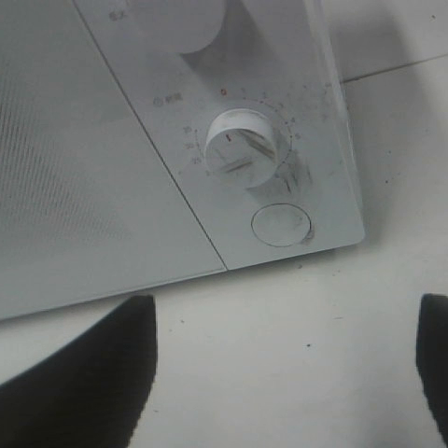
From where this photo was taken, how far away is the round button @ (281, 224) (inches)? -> 10.9 inches
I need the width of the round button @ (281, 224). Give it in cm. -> 3.6 centimetres
